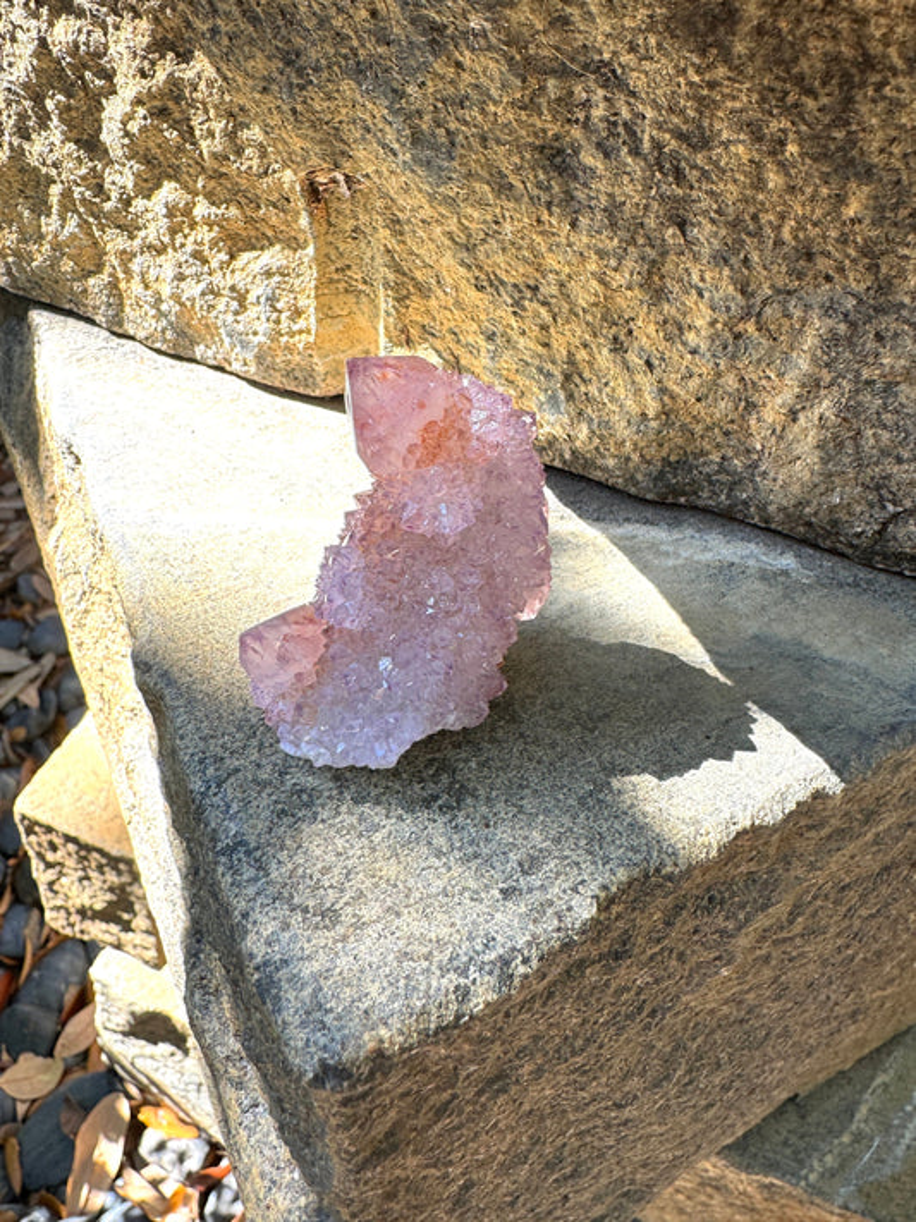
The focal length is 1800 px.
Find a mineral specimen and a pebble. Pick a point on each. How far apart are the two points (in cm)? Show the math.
Mineral specimen: at (413, 573), depth ≈ 36.9 cm
Pebble: at (52, 1136), depth ≈ 55.2 cm
Offset across the image ≈ 20.5 cm
Depth offset = 55.2 - 36.9 = 18.3 cm
Total distance = sqrt(offset across the image^2 + depth offset^2) = sqrt(20.5^2 + 18.3^2) = 27.5 cm
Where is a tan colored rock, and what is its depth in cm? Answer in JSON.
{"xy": [85, 849], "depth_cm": 53.2}
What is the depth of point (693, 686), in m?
0.392
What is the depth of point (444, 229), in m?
0.448
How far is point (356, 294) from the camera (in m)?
0.495
